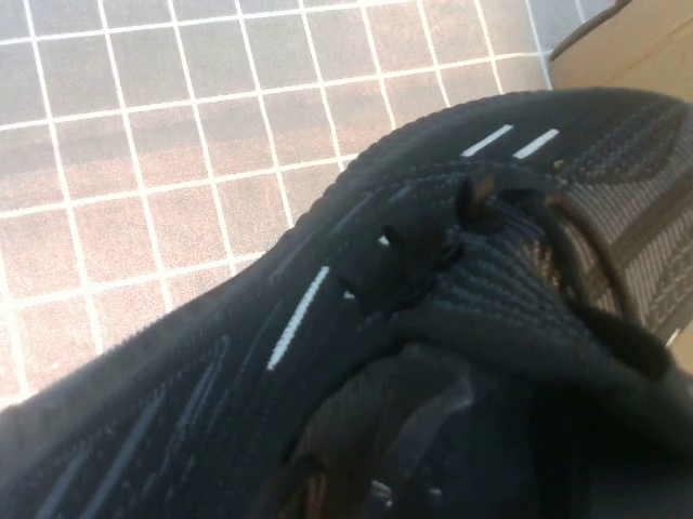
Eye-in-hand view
A string stretched from pixel (279, 117) to the box at (639, 44) would measure 20.5 cm.
Pixel (139, 271) lies at a distance from pixel (331, 17) of about 19.8 cm.
Taking depth into account, pixel (630, 16) and pixel (39, 167) are 33.3 cm apart.
Going straight from pixel (197, 279) to pixel (224, 220) covers 3.8 cm.
The depth of pixel (279, 117) is 39.4 cm.
In camera coordinates, the box at (639, 44) has a depth of 35.8 cm.
From where the picture was taken, pixel (197, 279) is about 36.8 cm away.
